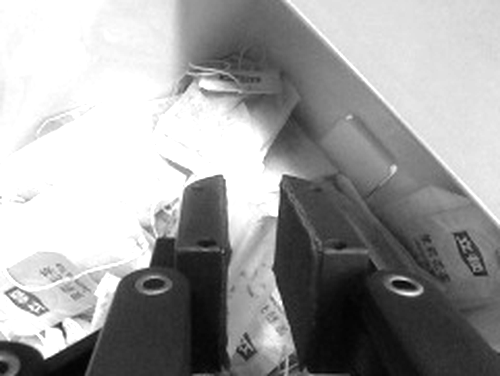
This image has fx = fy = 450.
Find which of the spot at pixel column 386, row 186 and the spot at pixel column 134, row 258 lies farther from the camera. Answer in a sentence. Checking the spot at pixel column 386, row 186 against the spot at pixel column 134, row 258, the farther from the camera turns out to be the spot at pixel column 386, row 186.
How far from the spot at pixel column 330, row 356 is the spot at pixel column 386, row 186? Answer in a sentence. A straight line from the spot at pixel column 386, row 186 to the spot at pixel column 330, row 356 would be 95 mm long.
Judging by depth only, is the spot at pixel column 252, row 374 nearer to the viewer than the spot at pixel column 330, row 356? Nope.
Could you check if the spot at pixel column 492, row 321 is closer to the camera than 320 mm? Yep.
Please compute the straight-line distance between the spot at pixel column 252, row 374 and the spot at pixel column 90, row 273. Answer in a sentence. The spot at pixel column 252, row 374 and the spot at pixel column 90, row 273 are 55 mm apart.
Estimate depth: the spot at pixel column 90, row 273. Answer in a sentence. The distance from the camera to the spot at pixel column 90, row 273 is 122 mm.
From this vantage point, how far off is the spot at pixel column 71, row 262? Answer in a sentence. The spot at pixel column 71, row 262 sits 119 mm from the camera.
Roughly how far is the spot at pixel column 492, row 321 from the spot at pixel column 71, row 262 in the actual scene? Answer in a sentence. Going straight from the spot at pixel column 492, row 321 to the spot at pixel column 71, row 262 covers 124 mm.
